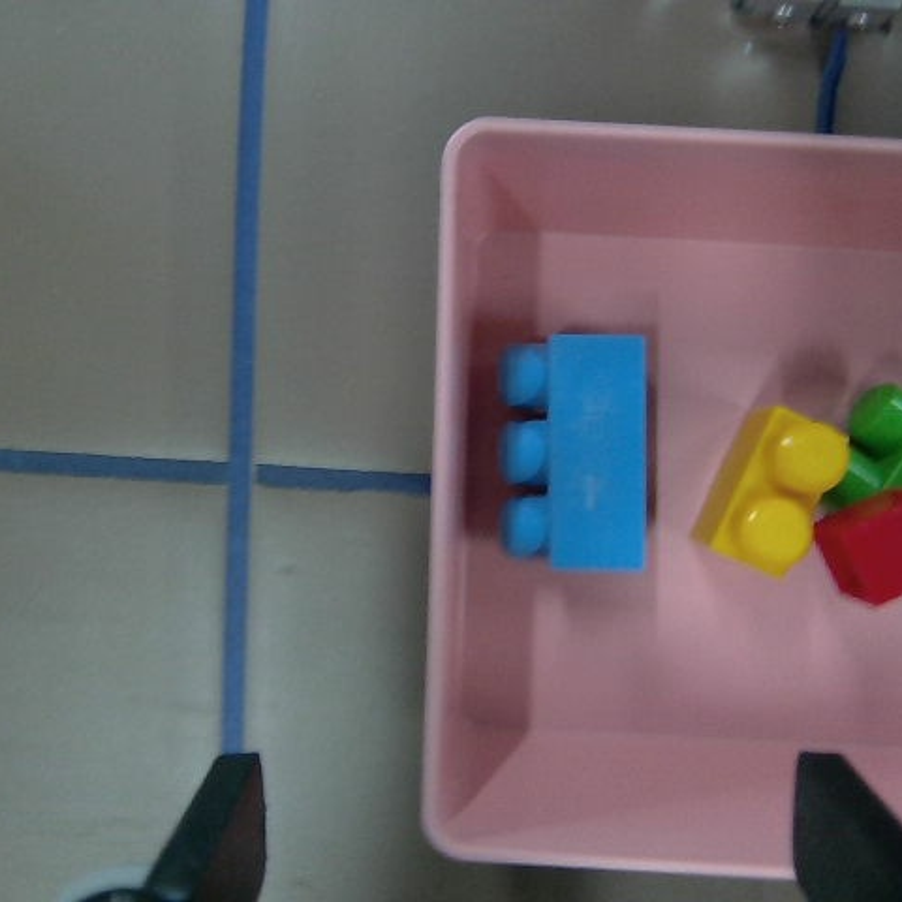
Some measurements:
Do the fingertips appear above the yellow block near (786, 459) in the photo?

no

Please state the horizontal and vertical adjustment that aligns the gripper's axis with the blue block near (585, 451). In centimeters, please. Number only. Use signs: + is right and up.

3.3, 3.7

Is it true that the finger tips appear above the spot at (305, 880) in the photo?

yes

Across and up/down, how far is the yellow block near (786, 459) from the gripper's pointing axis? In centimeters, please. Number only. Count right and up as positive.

10.7, 3.6

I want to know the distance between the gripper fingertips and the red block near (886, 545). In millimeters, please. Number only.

211

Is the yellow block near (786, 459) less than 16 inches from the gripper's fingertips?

yes

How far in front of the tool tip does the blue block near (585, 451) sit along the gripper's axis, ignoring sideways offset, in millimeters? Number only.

195

